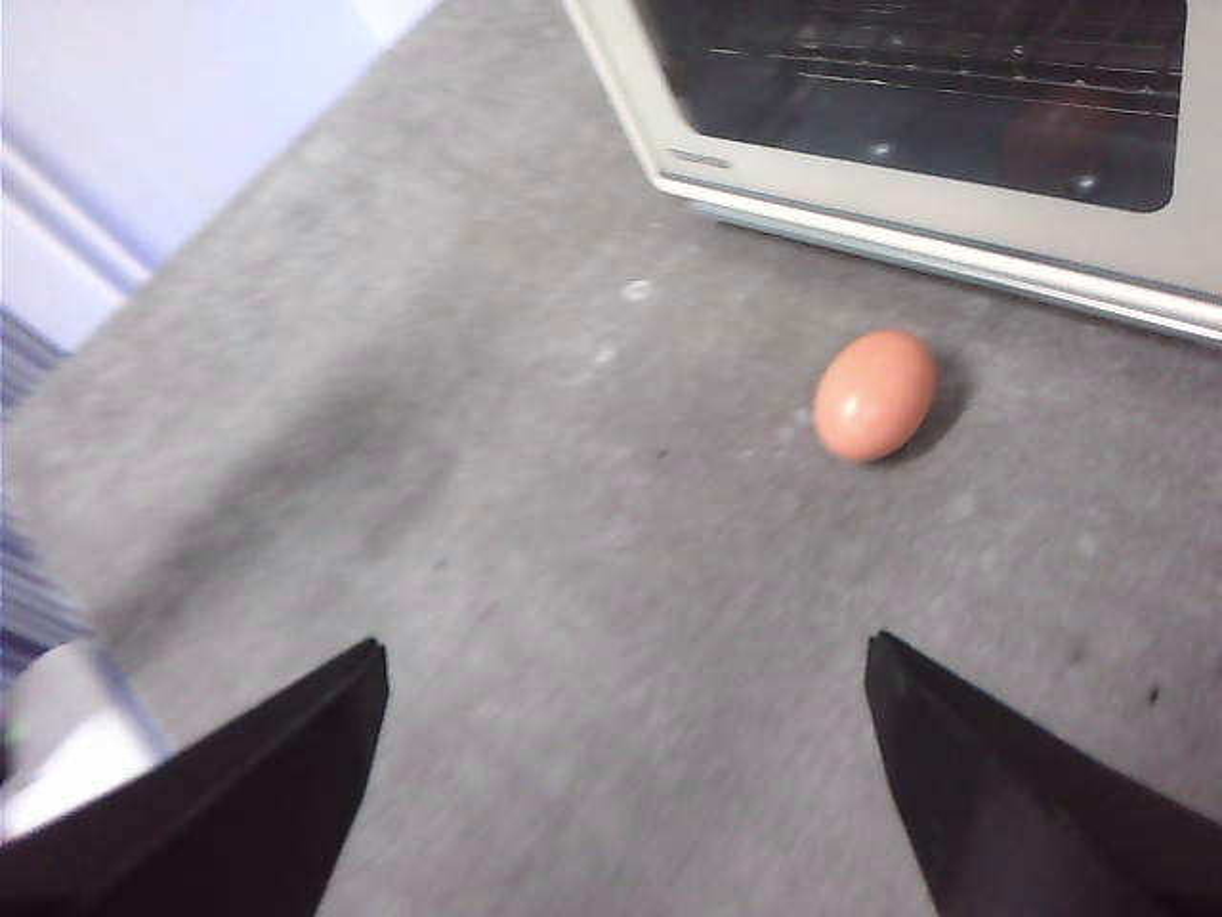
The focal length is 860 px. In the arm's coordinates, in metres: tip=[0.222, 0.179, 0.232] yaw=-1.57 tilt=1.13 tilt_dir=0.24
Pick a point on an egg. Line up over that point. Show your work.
Egg: at (877, 396)
Going straight down, the gripper lands: below the picture
Error right in the picture ~ 0.032 m
Error up in the picture ~ 0.181 m
Picture right, in the arm's axes = (cos(yaw), sin(yaw)) = (cos(-1.57), sin(-1.57)) = (0.001, -1.000)
Picture up, in the arm's axes = (-sin(yaw), cos(yaw)) = (1.000, 0.001)
Move = error right * picture right + error up * picture up = 0.032 * (0.001, -1.000) + 0.181 * (1.000, 0.001) = (0.181, -0.032) m
Target = tip + move = (0.222, 0.179) + (0.181, -0.032) = (0.403, 0.147) m
Distance to move = sqrt(0.181**2 + (-0.032)**2) = 0.184 m
Lined up to begin with (within 0.02 m)? 0.184 >= 0.02, so no
